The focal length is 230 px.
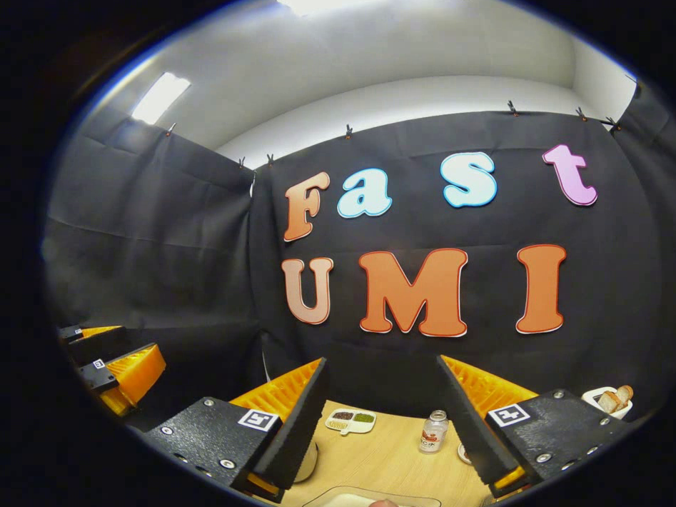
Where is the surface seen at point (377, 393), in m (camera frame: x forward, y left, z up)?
(0.672, -0.120, -0.572)

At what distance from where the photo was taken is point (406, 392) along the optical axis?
2.016 feet

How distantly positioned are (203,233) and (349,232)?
2.344 feet

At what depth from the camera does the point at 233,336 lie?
0.95 meters

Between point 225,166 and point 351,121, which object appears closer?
point 225,166

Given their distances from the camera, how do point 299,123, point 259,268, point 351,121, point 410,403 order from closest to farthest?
point 410,403 → point 259,268 → point 351,121 → point 299,123

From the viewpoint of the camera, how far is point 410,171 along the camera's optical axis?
2.376 feet

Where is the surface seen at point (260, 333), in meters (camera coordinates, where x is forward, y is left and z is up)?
(1.031, 0.403, -0.444)

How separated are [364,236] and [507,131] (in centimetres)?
71.2

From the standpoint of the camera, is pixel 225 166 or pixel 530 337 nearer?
pixel 530 337

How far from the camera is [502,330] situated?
488 mm

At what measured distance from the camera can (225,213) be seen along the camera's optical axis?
1.07 meters

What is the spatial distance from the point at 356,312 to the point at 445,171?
2.046ft

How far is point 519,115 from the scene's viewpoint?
507 millimetres

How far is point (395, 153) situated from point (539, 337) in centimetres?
86.7

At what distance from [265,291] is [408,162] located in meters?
0.85

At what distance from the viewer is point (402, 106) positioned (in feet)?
3.75

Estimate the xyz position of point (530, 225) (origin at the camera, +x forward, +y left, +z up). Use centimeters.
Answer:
(48.2, -55.2, 10.0)

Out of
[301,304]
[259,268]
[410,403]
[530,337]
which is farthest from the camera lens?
[259,268]

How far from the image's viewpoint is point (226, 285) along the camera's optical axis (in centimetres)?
102.4

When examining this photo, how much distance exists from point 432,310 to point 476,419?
60.7 cm

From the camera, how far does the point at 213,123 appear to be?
1.76 m

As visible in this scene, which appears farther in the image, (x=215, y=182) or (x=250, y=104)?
(x=250, y=104)
